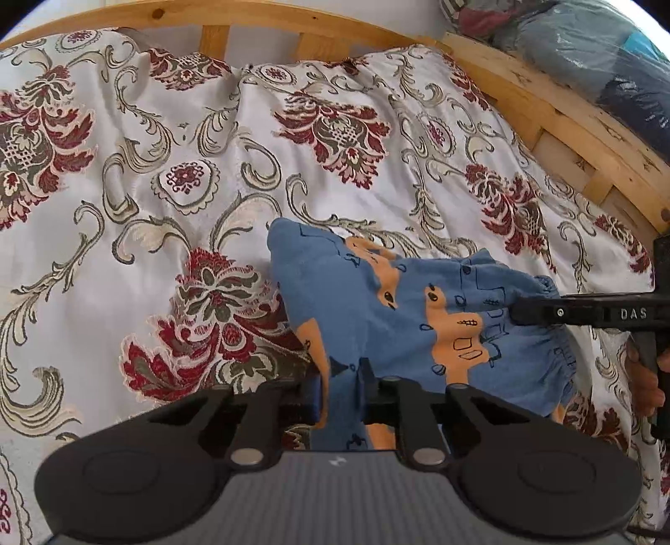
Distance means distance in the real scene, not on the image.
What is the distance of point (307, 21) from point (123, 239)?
1.662 ft

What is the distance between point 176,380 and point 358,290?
0.111m

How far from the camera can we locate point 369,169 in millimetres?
340

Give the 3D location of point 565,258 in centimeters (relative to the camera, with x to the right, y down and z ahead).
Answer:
(31.6, -3.6, 34.5)

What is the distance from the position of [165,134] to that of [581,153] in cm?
67.4

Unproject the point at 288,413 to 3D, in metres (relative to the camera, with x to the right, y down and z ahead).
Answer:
(-0.014, 0.035, 0.080)

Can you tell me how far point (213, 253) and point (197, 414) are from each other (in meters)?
0.167

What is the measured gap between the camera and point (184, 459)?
52mm

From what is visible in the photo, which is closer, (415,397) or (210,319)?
(415,397)

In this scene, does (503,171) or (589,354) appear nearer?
(589,354)

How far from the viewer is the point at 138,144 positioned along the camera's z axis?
0.750 ft

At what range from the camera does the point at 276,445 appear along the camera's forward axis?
0.200ft

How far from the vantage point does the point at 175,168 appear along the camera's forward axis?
238 millimetres

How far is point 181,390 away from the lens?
5.76 inches

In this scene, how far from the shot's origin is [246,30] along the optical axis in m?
0.383

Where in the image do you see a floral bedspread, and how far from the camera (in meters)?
[167,176], 0.231 meters

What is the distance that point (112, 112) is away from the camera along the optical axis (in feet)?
0.696

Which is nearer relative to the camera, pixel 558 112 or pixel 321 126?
pixel 321 126
